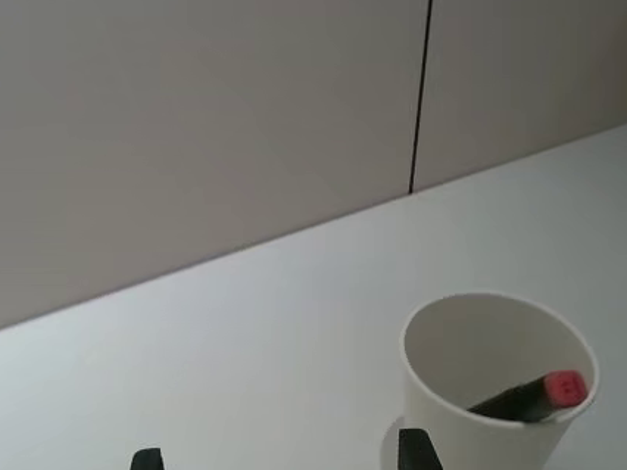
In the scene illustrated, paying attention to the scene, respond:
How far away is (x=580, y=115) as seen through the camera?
70.9 centimetres

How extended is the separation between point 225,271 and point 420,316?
0.256m

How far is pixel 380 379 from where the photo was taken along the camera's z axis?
408mm

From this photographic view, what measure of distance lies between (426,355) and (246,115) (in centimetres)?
26.5

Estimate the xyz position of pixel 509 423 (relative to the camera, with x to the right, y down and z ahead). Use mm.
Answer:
(82, 79, 246)

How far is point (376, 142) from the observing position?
1.868 ft

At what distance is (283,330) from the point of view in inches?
17.73

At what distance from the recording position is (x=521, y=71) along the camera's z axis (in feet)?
2.043

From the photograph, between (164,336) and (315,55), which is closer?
(164,336)

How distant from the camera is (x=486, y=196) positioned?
623 mm

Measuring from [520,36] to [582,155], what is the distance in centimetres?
17.9

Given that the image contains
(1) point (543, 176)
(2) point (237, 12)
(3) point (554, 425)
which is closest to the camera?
(3) point (554, 425)

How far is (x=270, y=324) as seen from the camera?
1.499ft

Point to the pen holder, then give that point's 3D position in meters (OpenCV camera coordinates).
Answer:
[454,430], at (0.061, 0.086, 0.256)

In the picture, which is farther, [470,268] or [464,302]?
[470,268]

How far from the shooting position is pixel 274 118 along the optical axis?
50.0cm

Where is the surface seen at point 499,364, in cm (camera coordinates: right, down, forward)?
(10.0, 7.0, 32.0)

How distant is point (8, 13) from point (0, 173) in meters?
0.110
